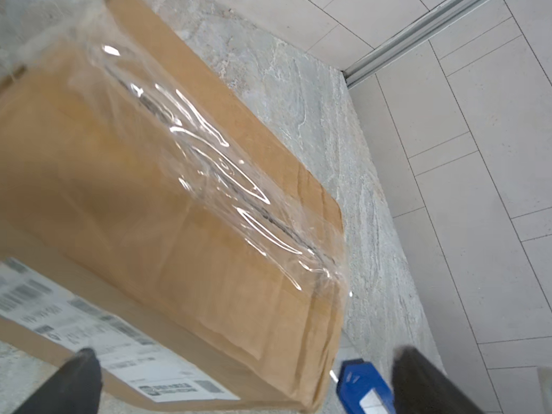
Q: To avoid a collision with the white label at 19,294, should the gripper sidestep left or right?
A: right
Q: Toward the white label: must the box at 119,221 shift left or right in the frame?
A: left
Q: Which vertical direction in the frame gets the box at 119,221 over to the white label?
A: down
